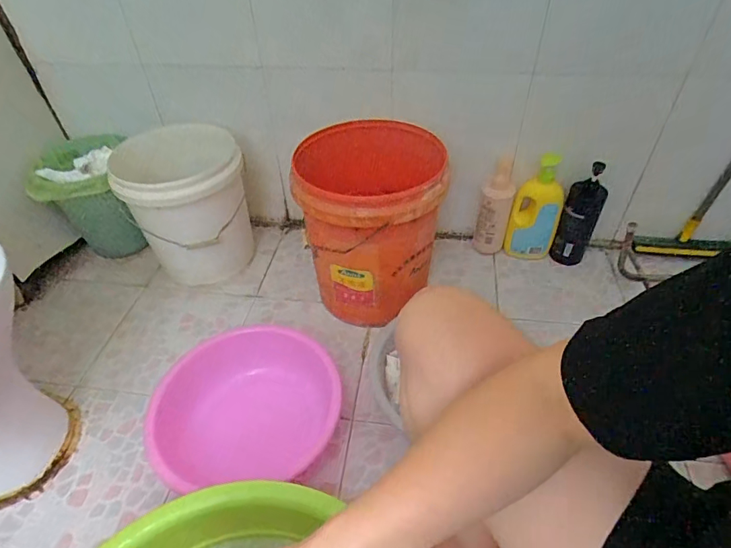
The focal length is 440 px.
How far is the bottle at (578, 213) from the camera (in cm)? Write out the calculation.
Opposite edges: (601, 161), (560, 263)
Actual size ≈ 27.3 cm
Size in pixels = √((601 − 560)² + (263 − 161)²) = 110 px
Depth = focal length × actual size ÷ size in pixels = 440 × 27.3 ÷ 110 = 109.2 cm
